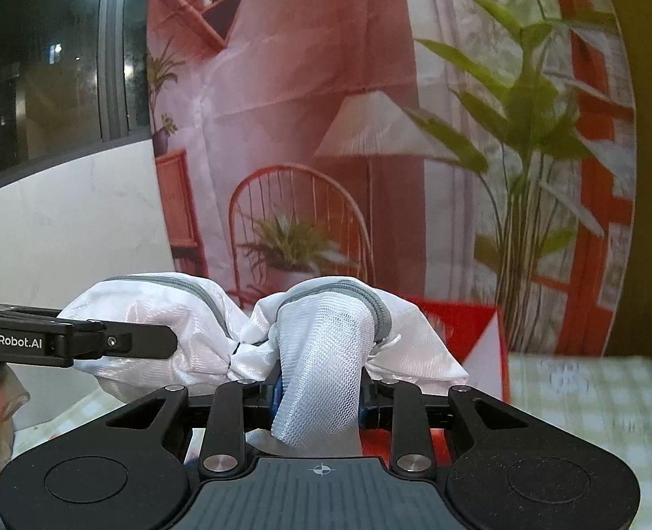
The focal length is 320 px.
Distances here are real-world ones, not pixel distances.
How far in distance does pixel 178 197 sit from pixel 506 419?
105.9 cm

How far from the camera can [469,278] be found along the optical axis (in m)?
0.579

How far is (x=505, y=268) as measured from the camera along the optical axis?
1.748 feet

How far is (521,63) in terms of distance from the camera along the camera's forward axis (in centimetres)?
40.0

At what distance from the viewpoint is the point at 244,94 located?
70.9cm

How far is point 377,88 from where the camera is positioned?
548mm

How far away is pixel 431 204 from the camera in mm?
576

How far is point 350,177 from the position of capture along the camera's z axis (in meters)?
0.643

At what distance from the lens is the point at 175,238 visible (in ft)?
3.390

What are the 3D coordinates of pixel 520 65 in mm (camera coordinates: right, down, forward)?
(323, -337, 403)

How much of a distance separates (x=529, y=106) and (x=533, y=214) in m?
0.185

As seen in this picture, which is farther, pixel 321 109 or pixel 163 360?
pixel 321 109

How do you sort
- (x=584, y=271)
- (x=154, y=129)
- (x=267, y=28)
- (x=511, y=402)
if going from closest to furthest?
1. (x=511, y=402)
2. (x=584, y=271)
3. (x=267, y=28)
4. (x=154, y=129)

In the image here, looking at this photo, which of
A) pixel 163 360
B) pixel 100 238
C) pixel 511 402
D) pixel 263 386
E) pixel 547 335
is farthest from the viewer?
pixel 100 238

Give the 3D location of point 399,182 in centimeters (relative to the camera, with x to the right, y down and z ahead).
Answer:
(13.7, -15.4, 59.3)

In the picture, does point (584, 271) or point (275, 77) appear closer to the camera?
point (584, 271)

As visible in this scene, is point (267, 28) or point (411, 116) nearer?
point (411, 116)

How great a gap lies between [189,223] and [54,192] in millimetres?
578

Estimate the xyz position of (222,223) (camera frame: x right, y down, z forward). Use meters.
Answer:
(-0.286, -0.117, 0.888)

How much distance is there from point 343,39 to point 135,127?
3.410ft

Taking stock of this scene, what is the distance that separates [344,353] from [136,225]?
4.009ft

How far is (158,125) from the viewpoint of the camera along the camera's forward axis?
0.912m

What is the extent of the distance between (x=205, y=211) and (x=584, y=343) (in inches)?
39.12
